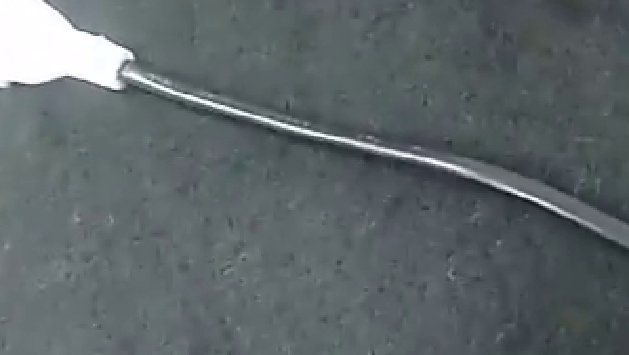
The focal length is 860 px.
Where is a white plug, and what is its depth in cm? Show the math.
Position in the image: (18, 39)
Edges: (7, 86), (54, 8)
Size in the image = √((54 − 7)² + (86 − 8)²) = 91 px
Actual size ≈ 2.1 cm
Distance = focal length × actual size ÷ size in the image = 860 × 2.1 ÷ 91 = 19.8 cm
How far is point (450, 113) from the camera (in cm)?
17.3
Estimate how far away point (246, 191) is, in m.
0.184
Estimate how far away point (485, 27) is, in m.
0.174
